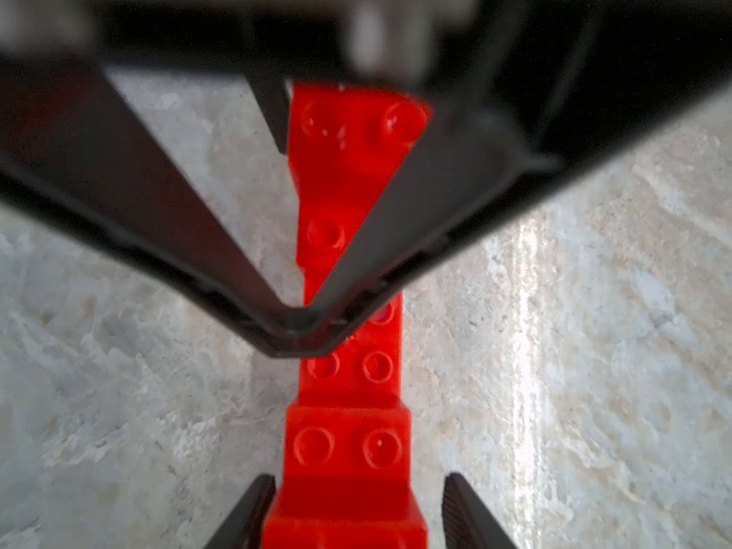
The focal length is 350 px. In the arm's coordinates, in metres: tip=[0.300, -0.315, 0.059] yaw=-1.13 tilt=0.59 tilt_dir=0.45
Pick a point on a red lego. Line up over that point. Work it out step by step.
Red lego: at (346, 456)
Where the gripper would land: (361, 486)
Offset right in the image ~ -0.003 m
Offset up in the image ~ 0.012 m
Image right, in the arm's axes = (cos(yaw), sin(yaw)) = (cos(-1.13), sin(-1.13)) = (0.427, -0.904)
Image up, in the arm's axes = (-sin(yaw), cos(yaw)) = (0.904, 0.427)
Move = offset right * image right + offset up * image up = -0.003 * (0.427, -0.904) + 0.012 * (0.904, 0.427) = (0.010, 0.008) m
Goal = tip + move = (0.300, -0.315) + (0.010, 0.008) = (0.310, -0.307) m
Distance to move = sqrt(0.010**2 + 0.008**2) = 0.013 m
Lined up already (within 0.02 m)? 0.013 < 0.02, so yes
